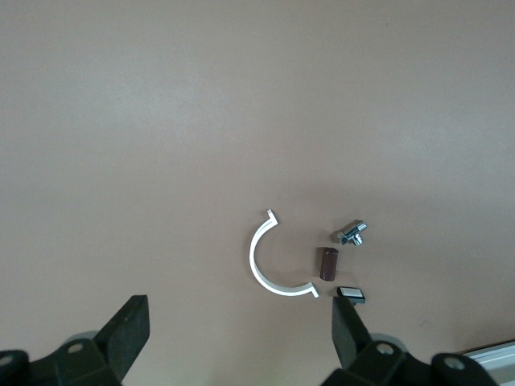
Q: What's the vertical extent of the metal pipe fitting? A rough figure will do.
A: 2 cm
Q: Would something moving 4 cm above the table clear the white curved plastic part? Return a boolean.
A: true
